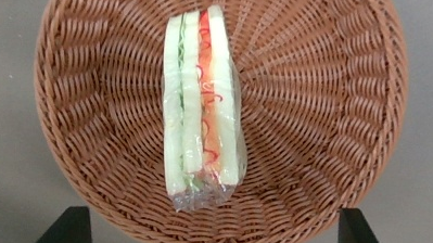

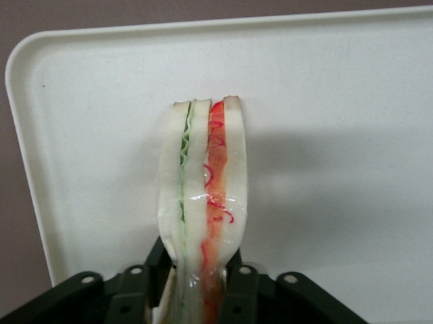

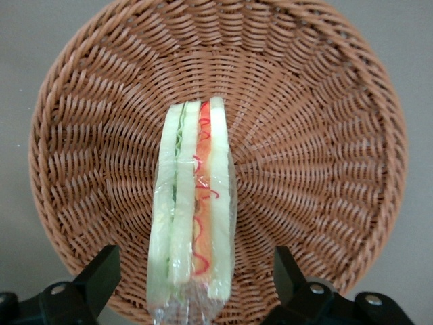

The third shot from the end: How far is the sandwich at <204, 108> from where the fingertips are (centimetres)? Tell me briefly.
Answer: The gap is 12.8 centimetres.
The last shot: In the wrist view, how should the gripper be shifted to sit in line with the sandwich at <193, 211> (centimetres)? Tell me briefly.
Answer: That's 0.3 centimetres left and 2.7 centimetres up.
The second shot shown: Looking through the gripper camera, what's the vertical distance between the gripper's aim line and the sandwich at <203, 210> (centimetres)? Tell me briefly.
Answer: About 3.6 centimetres up.
